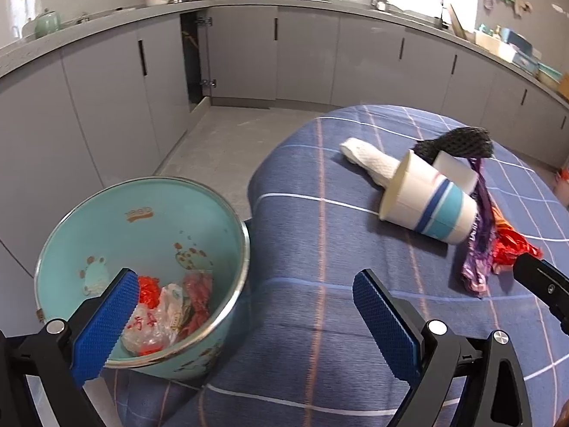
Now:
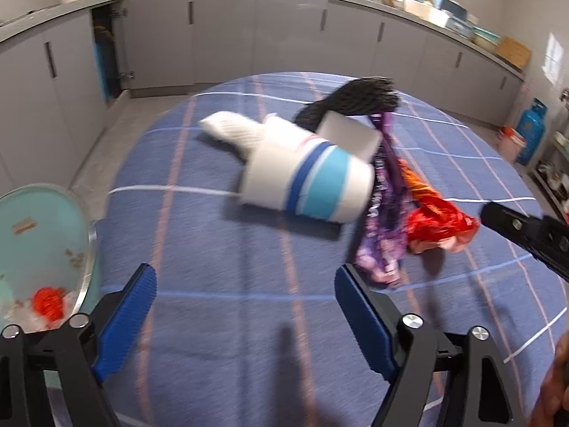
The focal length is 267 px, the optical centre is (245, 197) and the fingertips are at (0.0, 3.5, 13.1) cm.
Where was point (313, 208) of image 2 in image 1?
[435, 229]
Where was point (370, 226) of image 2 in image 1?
[470, 247]
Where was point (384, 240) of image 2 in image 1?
[477, 260]
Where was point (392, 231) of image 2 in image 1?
[483, 253]
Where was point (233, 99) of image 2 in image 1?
[353, 127]
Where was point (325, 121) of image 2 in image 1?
[438, 159]
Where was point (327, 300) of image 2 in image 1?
[441, 301]
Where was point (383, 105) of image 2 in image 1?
[484, 152]
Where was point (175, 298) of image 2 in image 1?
[341, 290]
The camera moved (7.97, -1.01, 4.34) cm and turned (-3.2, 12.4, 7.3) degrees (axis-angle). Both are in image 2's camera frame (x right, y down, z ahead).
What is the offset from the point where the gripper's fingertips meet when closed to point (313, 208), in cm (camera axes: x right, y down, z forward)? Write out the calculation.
Same point in image 1: (435, 229)
Lens distortion: too large to triangulate
Depth by eye ≈ 18.5 cm
Right of the camera ≈ 4.9 cm
Down from the camera ≈ 0.8 cm
From the fingertips = (right, down, depth) - fingertips = (4.9, 0.8, 18.5) - (0.0, 3.5, 13.1) = (4.9, -2.7, 5.4) cm
If I closed now, would that point be between the fingertips? no
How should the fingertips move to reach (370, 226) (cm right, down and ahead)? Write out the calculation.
Same point in image 1: (470, 247)
Lens distortion: too large to triangulate
Depth by eye ≈ 18.0 cm
Right of the camera ≈ 9.2 cm
Down from the camera ≈ 2.1 cm
From the fingertips = (right, down, depth) - fingertips = (9.2, 2.1, 18.0) - (0.0, 3.5, 13.1) = (9.2, -1.4, 4.9) cm
If I closed now, would that point be between the fingertips? no
